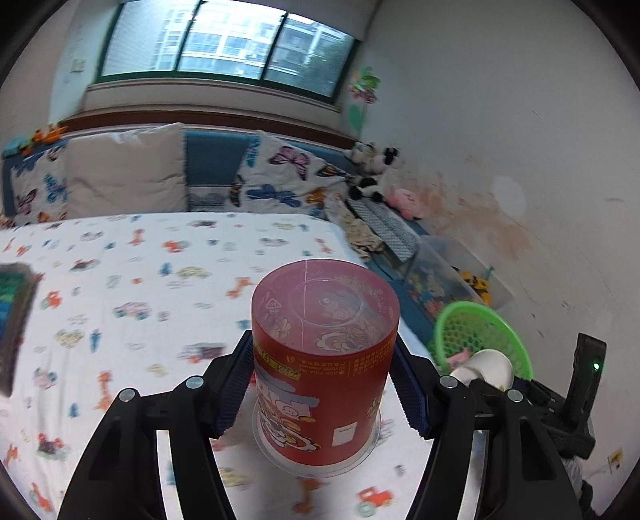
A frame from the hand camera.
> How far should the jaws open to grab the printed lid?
5.8 cm
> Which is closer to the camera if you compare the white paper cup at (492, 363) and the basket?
the white paper cup
